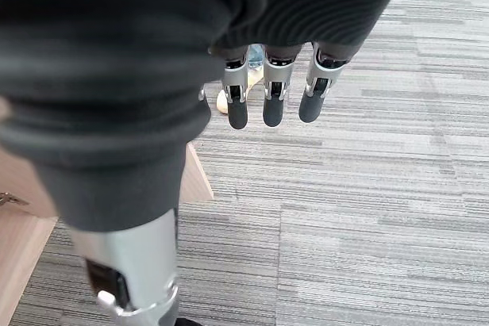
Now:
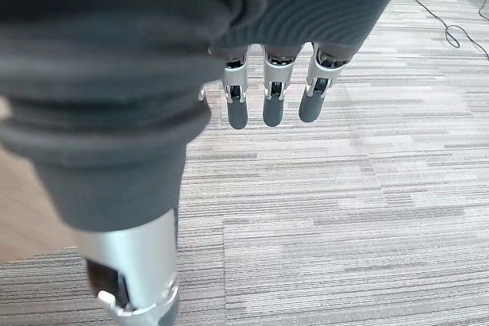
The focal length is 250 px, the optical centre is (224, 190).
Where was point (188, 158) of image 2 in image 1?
[252, 139]
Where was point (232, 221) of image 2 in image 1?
[290, 206]
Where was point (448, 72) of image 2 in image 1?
out of view
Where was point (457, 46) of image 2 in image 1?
out of view
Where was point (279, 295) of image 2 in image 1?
[333, 287]
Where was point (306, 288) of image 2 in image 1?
[361, 286]
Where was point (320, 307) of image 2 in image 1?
[375, 308]
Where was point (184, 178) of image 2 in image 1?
[246, 159]
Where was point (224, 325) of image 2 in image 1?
[274, 304]
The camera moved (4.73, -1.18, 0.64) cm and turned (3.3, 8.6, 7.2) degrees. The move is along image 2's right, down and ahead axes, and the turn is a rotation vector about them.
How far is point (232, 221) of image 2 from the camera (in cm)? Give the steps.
In image 1: (290, 206)
Lens distortion: small
Without the rotation = (290, 206) rotated by (-3.3, -8.6, -7.2) degrees = (254, 214)
Parallax in x = 254 - 232 = 22 px
Pixels from centre = 254 - 224 = 30 px
Depth = (focal length * move right - pixels from centre * move ahead) / parallax = (250 * 4.73 - 30 * 0.64) / 22 = (1182.5 - 19.2) / 22 = 1163.3 / 22 = 52.9 cm
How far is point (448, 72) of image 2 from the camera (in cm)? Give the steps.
In image 1: out of view, so can't triangulate
Depth: about 78.8 cm
